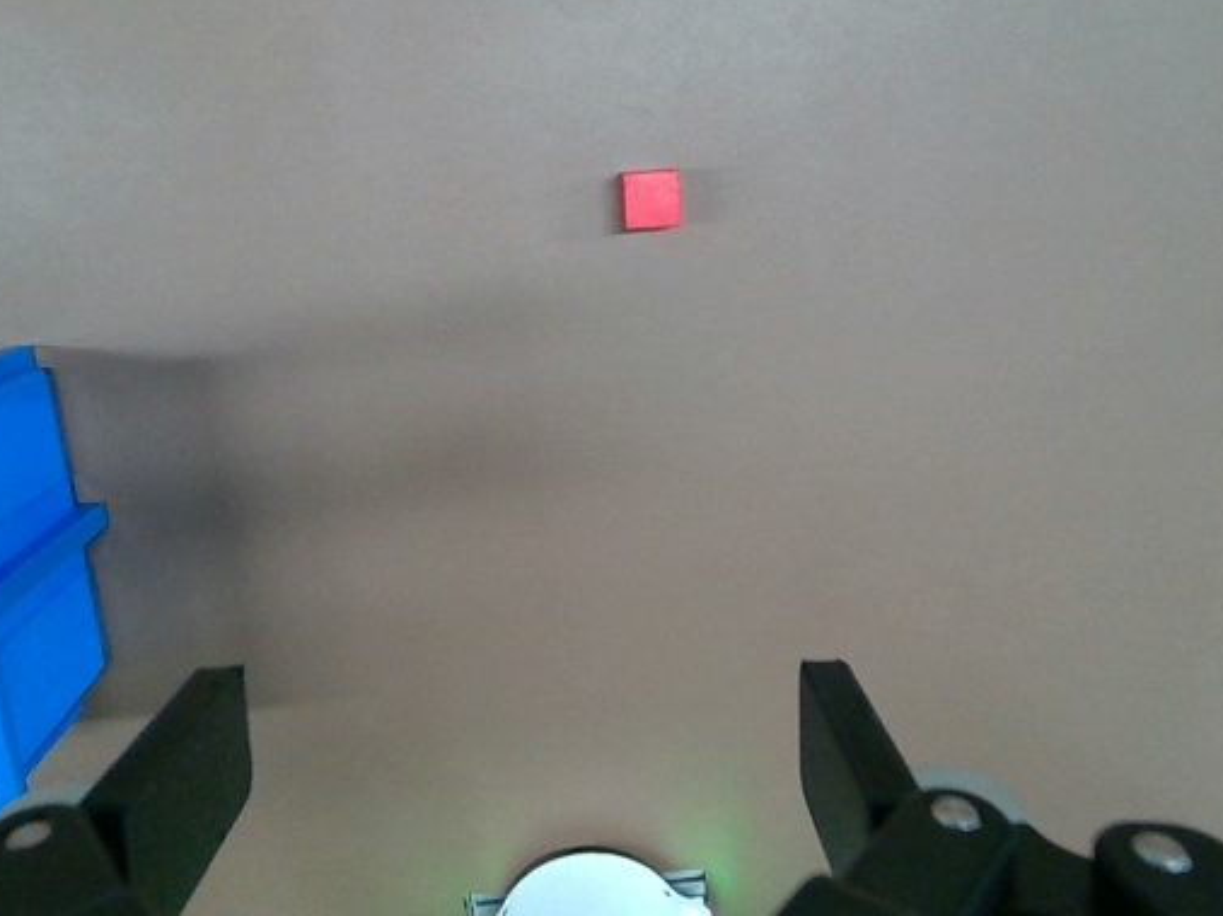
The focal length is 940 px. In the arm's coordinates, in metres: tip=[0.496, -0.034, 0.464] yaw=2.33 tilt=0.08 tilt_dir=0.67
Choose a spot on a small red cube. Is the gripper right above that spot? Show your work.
Small red cube: at (648, 192)
Going straight down, the gripper lands at: (569, 293)
Error right in the image: about 0.051 m
Error up in the image: about 0.067 m
Image right, in the arm's axes = (cos(yaw), sin(yaw)) = (cos(2.33), sin(2.33)) = (-0.688, 0.725)
Image up, in the arm's axes = (-sin(yaw), cos(yaw)) = (-0.725, -0.688)
Move = error right * image right + error up * image up = 0.051 * (-0.688, 0.725) + 0.067 * (-0.725, -0.688) = (-0.084, -0.009) m
Target = tip + move = (0.496, -0.034) + (-0.084, -0.009) = (0.412, -0.043) m
Length of the move = sqrt((-0.084)^2 + (-0.009)^2) = 0.084 m
Lined up (within 0.02 m)? 0.084 >= 0.02, so no
